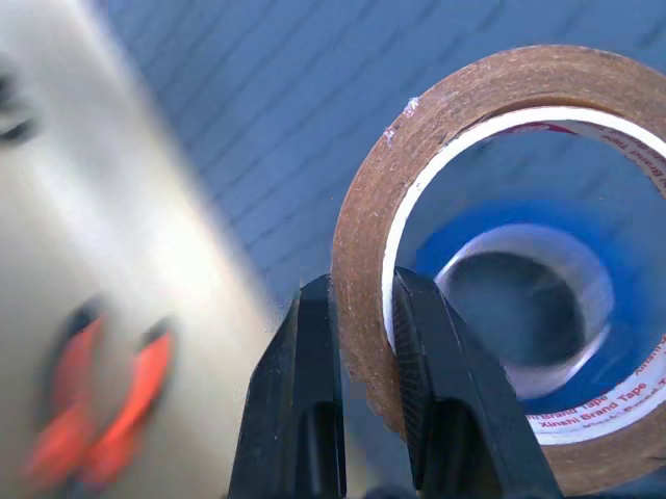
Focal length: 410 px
For point (246, 130) versus point (592, 135), closer to the camera is point (592, 135).
Comparing how far point (614, 455) and point (48, 382) are from the camera, the nearer is point (614, 455).
Of point (91, 185) and point (283, 19), the camera is closer to point (283, 19).
The distance between the lens and point (242, 422) is 6.3 cm.
